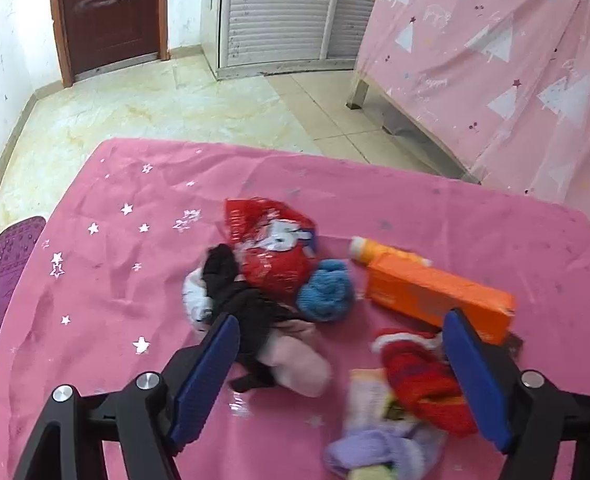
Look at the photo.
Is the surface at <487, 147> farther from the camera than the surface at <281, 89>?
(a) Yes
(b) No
b
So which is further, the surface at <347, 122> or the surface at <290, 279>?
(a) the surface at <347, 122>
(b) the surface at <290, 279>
a
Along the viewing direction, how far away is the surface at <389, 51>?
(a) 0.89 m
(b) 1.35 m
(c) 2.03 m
b
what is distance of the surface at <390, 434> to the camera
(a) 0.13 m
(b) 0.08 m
a
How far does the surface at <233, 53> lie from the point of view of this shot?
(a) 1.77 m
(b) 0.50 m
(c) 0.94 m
a
